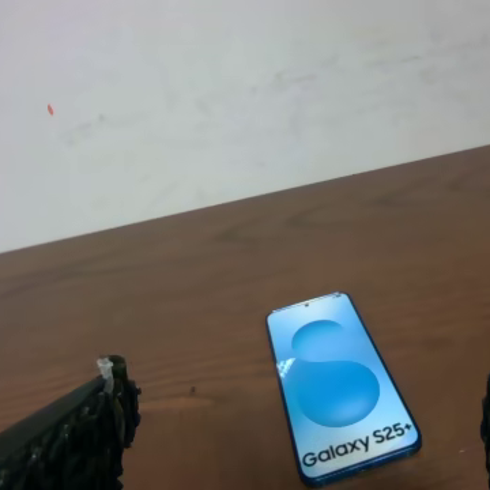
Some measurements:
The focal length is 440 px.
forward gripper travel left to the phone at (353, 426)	12.3 centimetres.
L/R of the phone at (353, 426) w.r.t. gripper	Right.
